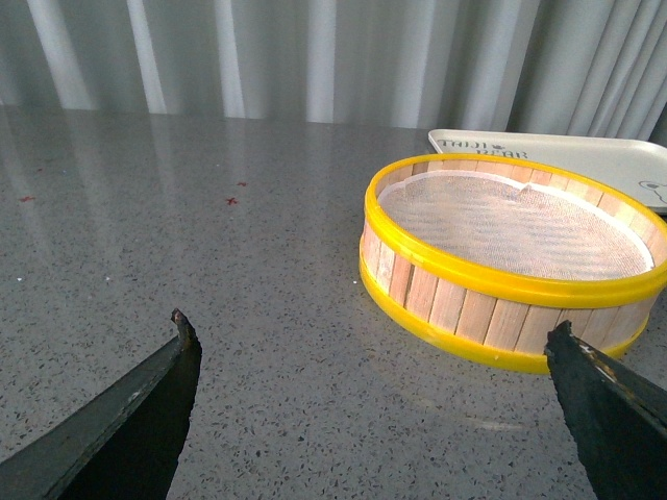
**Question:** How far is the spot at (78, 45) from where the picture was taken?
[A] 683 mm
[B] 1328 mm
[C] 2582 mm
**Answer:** A

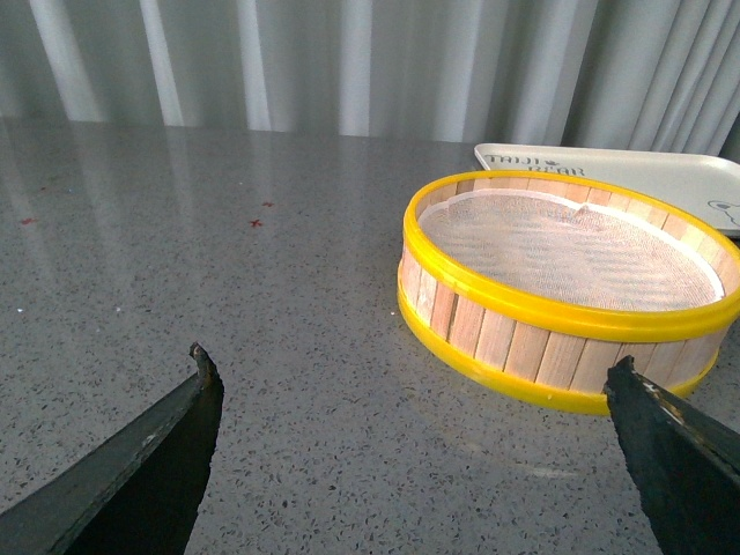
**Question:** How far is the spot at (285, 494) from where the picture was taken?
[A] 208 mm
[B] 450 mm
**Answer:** A

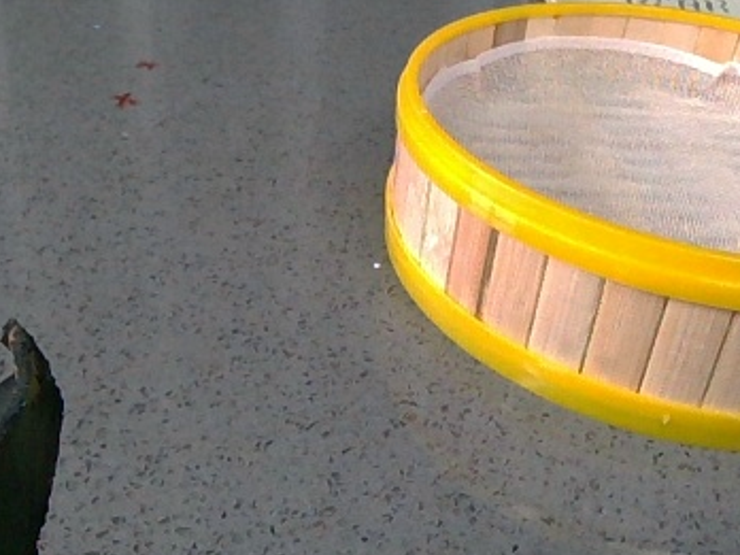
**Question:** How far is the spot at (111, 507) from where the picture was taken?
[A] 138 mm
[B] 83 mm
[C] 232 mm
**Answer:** C

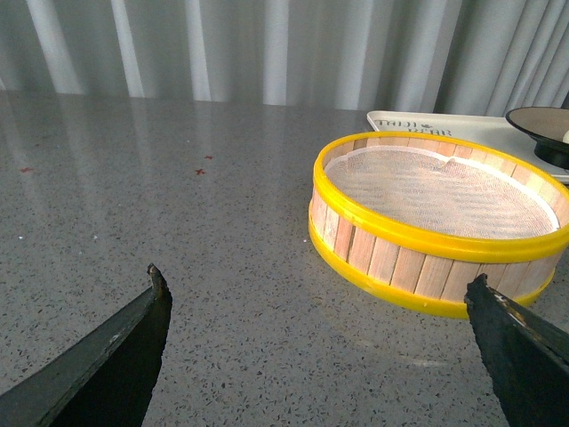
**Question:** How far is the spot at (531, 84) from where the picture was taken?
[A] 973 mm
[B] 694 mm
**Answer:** B

